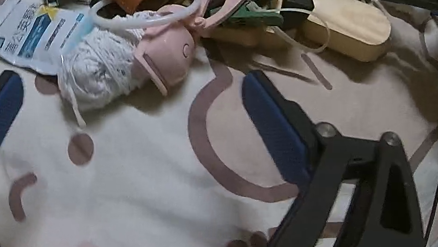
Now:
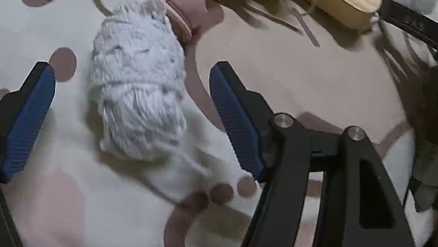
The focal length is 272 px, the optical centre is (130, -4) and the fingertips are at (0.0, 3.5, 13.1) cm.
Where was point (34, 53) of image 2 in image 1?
[53, 140]
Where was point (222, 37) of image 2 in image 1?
[231, 101]
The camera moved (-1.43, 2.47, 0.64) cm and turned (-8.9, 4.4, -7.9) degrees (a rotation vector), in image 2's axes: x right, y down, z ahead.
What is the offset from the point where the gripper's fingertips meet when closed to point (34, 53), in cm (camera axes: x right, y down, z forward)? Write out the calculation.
In image 1: (53, 140)
Lens distortion: too large to triangulate
Estimated depth ≈ 15.1 cm
Right of the camera ≈ -5.6 cm
Down from the camera ≈ 3.3 cm
From the fingertips = (right, down, depth) - fingertips = (-5.6, 3.3, 15.1) - (0.0, 3.5, 13.1) = (-5.6, -0.2, 2.0) cm
Between the fingers? no
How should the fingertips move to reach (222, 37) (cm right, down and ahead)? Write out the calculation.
In image 1: (231, 101)
Lens distortion: too large to triangulate
Estimated depth ≈ 16.9 cm
Right of the camera ≈ 6.0 cm
Down from the camera ≈ 2.7 cm
From the fingertips = (right, down, depth) - fingertips = (6.0, 2.7, 16.9) - (0.0, 3.5, 13.1) = (6.0, -0.8, 3.8) cm
Between the fingers? no
